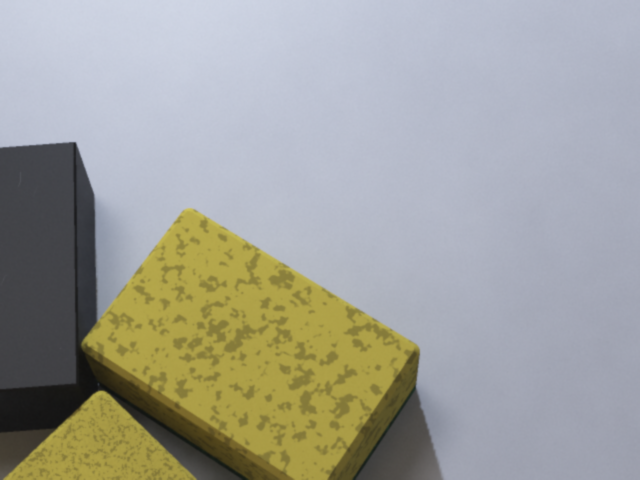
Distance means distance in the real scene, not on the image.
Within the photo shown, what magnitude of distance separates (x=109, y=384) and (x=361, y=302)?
94 millimetres

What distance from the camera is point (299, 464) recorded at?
0.494 meters

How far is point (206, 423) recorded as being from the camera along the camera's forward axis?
500 millimetres

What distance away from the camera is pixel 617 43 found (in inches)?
23.59

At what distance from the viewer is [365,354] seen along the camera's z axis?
0.508m

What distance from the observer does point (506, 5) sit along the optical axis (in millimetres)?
607

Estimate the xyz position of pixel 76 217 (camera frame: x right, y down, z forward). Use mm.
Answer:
(-82, -8, 526)

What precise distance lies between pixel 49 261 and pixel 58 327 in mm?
24

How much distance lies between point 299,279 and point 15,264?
0.311 ft

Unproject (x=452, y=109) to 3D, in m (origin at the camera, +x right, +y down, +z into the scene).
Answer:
(0.050, -0.049, 0.589)

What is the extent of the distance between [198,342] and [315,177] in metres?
0.096

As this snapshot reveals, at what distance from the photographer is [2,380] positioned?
0.502m

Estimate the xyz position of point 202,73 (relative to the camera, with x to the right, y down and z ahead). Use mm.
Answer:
(-45, -64, 597)

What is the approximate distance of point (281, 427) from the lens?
0.499m

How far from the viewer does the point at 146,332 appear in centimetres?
51.3

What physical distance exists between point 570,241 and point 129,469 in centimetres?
18.2

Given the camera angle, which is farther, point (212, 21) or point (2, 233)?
point (212, 21)

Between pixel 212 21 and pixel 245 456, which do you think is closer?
pixel 245 456

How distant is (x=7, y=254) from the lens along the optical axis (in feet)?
1.706

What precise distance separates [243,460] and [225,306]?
0.051 m
